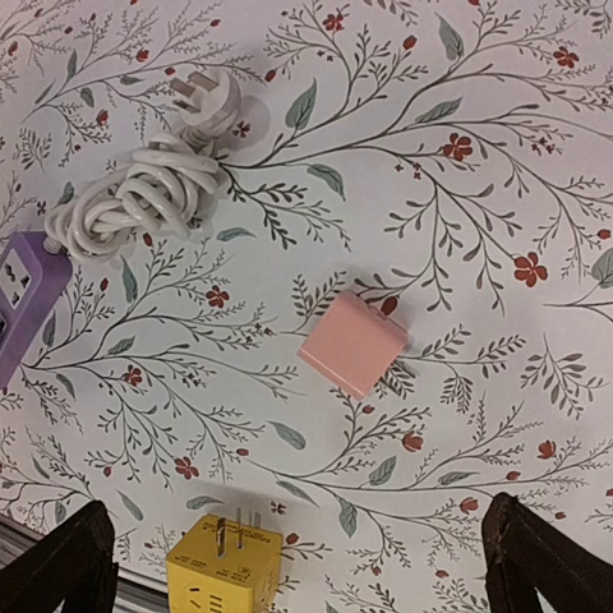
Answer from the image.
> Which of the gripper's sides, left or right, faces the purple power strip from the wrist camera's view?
left
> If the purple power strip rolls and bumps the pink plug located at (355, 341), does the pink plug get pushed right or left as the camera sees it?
right
